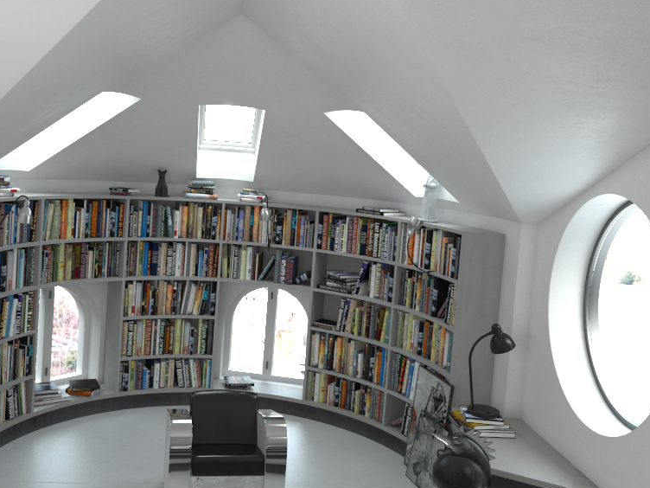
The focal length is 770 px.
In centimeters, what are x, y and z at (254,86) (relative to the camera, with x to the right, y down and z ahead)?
(-58, -130, 625)

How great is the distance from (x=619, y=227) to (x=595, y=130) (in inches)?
637

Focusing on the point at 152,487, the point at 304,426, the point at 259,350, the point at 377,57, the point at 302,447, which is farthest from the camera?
the point at 259,350

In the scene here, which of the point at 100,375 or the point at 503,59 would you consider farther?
the point at 100,375

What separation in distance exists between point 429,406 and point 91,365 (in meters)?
3.38

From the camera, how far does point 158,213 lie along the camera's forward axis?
7290mm

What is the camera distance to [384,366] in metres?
7.09

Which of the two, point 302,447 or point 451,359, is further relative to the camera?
point 302,447

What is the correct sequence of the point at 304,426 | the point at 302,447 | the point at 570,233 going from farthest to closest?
the point at 304,426 → the point at 302,447 → the point at 570,233

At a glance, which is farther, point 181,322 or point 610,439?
point 181,322

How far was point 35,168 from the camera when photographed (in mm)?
6463

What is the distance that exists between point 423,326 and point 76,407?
3235 millimetres

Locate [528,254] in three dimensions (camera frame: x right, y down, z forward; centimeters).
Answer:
(151, 8, 582)

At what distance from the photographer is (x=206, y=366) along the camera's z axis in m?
7.68

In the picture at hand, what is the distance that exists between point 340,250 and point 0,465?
11.3 feet

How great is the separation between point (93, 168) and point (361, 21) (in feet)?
13.3

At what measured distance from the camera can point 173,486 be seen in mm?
5277

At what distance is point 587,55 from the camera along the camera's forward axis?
11.4 ft

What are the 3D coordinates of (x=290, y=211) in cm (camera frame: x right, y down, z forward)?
(-33, -32, 746)

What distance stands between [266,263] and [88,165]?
6.42 ft

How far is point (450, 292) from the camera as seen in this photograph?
626 cm

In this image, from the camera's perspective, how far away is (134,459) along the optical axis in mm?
6267

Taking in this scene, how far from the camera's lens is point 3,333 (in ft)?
20.1
